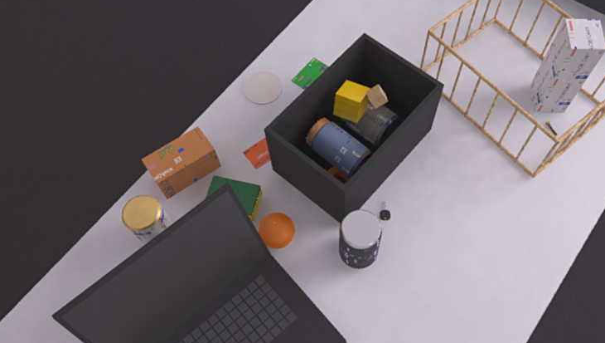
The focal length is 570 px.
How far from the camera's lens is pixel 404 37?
1362mm

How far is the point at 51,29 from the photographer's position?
2.375m

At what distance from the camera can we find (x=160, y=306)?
3.316ft

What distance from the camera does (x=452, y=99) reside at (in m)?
1.277

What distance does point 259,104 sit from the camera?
129.6 cm

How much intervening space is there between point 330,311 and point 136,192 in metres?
0.483

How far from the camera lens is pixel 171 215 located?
118.4 centimetres

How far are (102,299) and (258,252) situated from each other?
29.9 cm

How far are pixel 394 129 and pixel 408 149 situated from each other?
6.0 cm

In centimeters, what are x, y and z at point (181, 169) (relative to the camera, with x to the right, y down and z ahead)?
(-24.4, -0.3, 114.5)

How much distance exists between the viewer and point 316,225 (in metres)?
1.157

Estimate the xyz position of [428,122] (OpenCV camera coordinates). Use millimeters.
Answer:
(266, -103, 1185)

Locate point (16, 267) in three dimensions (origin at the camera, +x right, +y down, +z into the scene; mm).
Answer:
(-959, 320, 1916)

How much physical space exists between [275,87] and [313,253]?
1.343 ft

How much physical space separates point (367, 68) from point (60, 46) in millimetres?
1596

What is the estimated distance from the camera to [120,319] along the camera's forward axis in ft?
3.183

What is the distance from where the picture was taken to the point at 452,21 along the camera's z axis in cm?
137.7

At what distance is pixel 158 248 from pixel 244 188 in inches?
10.25
